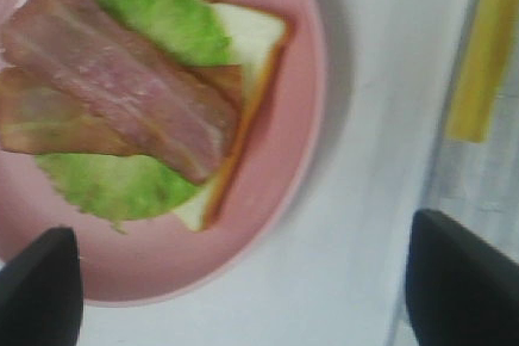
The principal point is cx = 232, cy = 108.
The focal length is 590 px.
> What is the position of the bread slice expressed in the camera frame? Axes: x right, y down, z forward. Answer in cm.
(1.2, -3.4, 27.3)
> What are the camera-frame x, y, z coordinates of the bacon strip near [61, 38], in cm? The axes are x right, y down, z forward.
(-8.3, -3.3, 28.9)
